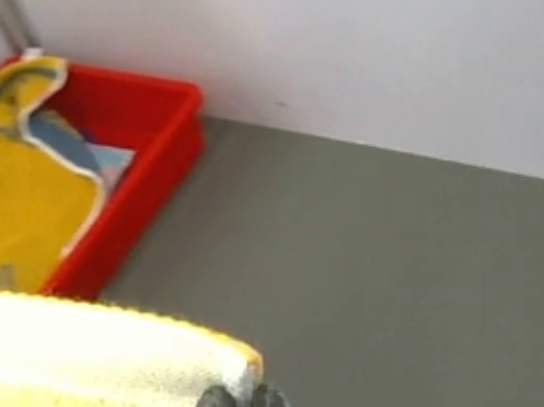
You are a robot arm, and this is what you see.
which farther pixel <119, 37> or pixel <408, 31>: pixel <119, 37>
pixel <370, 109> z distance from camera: 83 centimetres
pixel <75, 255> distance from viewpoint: 74 centimetres
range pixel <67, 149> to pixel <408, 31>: 39 centimetres
